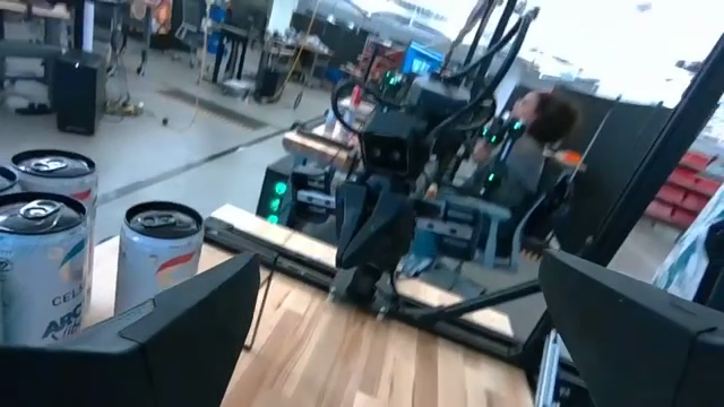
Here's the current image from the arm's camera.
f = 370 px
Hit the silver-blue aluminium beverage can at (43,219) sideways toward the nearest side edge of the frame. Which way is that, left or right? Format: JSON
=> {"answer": "left"}
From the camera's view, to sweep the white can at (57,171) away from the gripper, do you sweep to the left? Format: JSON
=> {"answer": "yes"}
